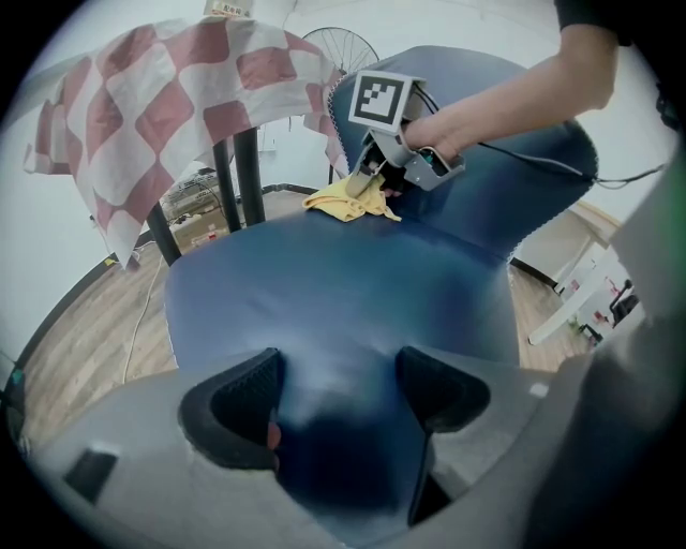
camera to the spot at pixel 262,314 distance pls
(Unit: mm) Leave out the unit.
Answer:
122
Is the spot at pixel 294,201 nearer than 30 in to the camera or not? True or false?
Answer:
false
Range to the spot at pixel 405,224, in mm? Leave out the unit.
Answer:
282
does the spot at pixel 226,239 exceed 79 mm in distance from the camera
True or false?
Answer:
true
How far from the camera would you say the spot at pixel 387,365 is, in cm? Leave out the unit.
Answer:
10
